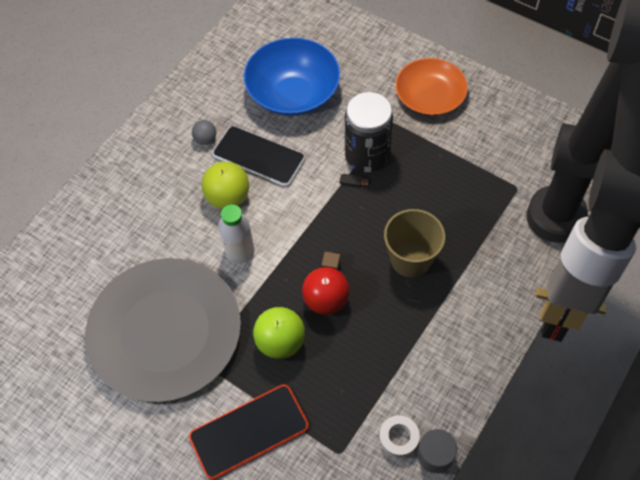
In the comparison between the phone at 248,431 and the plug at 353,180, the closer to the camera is the phone.
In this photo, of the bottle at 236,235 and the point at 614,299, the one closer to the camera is the bottle at 236,235.
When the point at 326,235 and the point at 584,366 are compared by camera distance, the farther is the point at 584,366.
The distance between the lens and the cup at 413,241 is 1.3 m.
